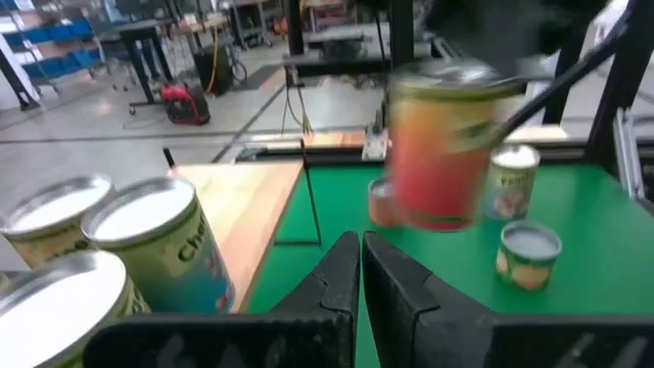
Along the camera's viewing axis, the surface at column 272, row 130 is 315.6 centimetres out.
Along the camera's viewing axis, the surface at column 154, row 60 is 422.9 centimetres out.
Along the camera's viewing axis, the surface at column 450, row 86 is 17.7 centimetres out.
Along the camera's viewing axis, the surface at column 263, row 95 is 413.6 centimetres out.
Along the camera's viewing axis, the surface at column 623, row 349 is 3.6 centimetres out.
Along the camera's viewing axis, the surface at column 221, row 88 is 436.0 centimetres out.
